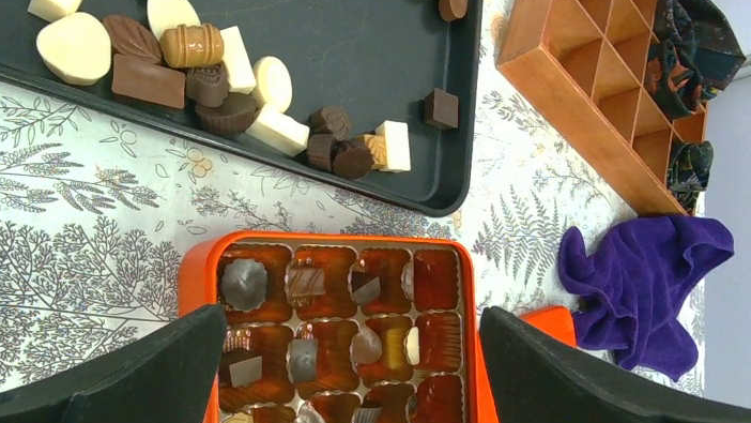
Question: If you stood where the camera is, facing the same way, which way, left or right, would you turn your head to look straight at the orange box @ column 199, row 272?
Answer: Left.

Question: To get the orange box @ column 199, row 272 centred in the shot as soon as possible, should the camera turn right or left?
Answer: Left.

